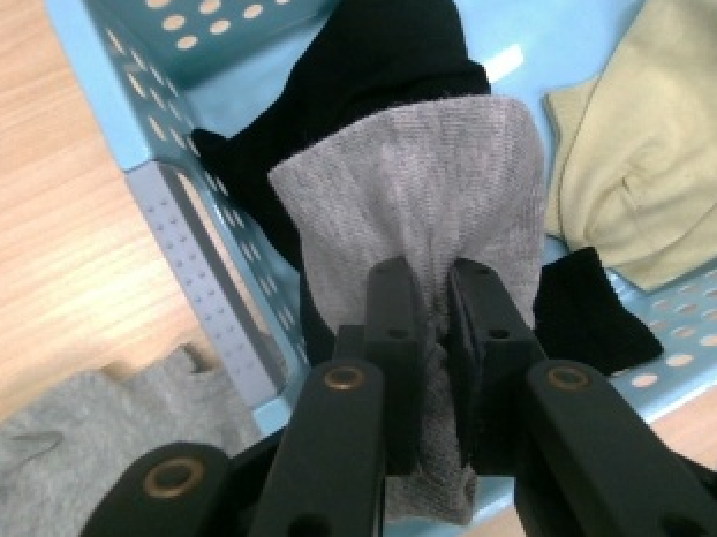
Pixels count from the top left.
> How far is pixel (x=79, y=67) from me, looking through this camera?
About 14.7cm.
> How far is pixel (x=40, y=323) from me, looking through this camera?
About 22.7cm.
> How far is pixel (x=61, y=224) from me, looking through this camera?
About 22.7cm.
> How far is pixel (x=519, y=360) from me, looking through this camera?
About 7.7cm.
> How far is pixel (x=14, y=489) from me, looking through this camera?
About 21.6cm.
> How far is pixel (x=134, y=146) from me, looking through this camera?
About 14.8cm.
